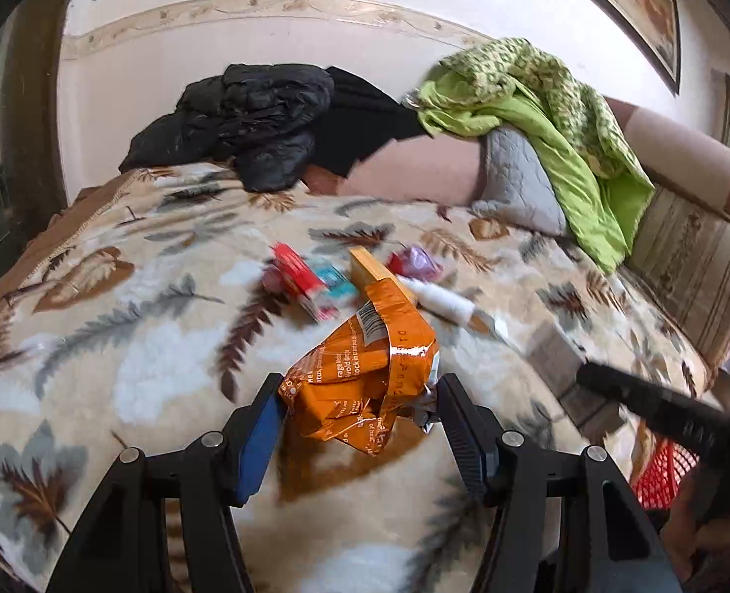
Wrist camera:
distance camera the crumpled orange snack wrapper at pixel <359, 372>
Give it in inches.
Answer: Its depth is about 4.1 in.
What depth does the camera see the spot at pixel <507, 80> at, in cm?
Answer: I'd estimate 63.7 cm.
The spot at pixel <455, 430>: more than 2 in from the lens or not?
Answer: yes
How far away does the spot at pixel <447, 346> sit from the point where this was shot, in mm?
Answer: It's roughly 304 mm from the lens.
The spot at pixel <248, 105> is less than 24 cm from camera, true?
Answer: no
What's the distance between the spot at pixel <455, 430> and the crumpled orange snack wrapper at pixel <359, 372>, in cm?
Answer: About 3.9 cm, straight-line.
